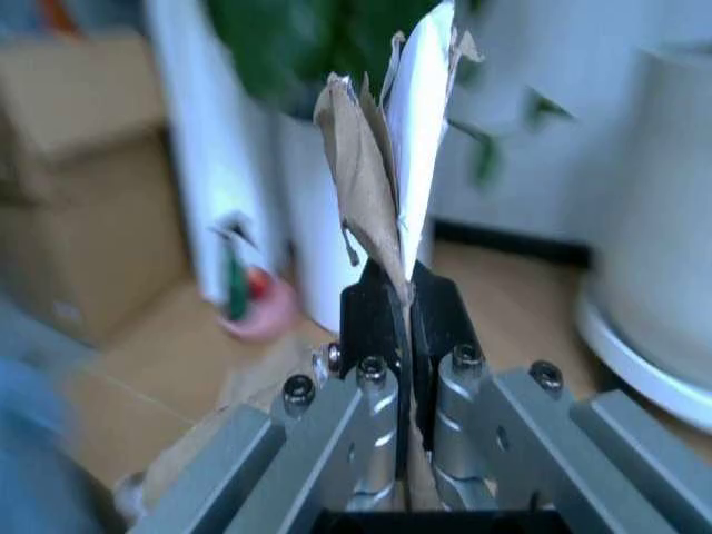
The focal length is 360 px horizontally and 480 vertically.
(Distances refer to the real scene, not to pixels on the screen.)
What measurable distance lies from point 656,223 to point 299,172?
0.699 metres

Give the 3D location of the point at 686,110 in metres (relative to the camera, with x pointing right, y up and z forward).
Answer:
(0.523, 0.185, 0.547)

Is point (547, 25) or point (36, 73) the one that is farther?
point (547, 25)

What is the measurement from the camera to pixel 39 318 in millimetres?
1033

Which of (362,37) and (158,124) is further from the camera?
(158,124)

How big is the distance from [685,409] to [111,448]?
110.4 centimetres

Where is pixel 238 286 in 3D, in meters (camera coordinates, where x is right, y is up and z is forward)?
(-0.301, -0.034, 0.954)

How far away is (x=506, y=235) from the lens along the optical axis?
118.0 centimetres

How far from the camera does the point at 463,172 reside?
1.189 m

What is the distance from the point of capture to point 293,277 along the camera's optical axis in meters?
1.149

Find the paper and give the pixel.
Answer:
(362, 146)

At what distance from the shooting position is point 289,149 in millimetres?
839

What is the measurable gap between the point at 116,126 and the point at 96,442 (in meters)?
0.535

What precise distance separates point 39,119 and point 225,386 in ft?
1.852

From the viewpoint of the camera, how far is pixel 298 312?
1025 mm

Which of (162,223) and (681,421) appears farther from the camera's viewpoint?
(162,223)

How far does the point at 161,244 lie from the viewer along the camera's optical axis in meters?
1.055

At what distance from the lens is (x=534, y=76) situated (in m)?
1.011
